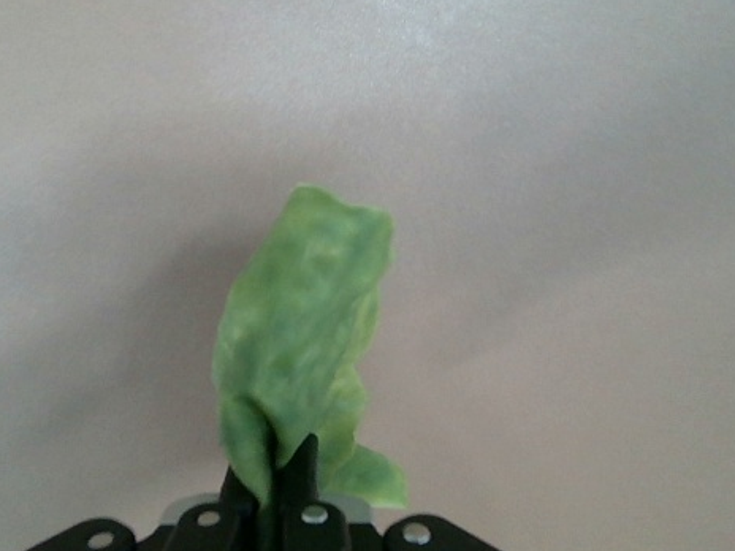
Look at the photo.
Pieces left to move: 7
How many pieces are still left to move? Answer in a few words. 7 pieces
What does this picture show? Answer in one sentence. A black gripper is holding a crumpled green leafy piece that looks like lettuce above a plain, pale greyish surface.
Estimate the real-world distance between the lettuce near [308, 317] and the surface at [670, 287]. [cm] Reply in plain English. From the lettuce near [308, 317] to the surface at [670, 287] it is 19.2 cm.
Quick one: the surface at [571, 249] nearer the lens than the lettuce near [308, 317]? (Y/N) N.
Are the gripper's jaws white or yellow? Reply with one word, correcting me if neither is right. Black
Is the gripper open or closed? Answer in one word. Closed
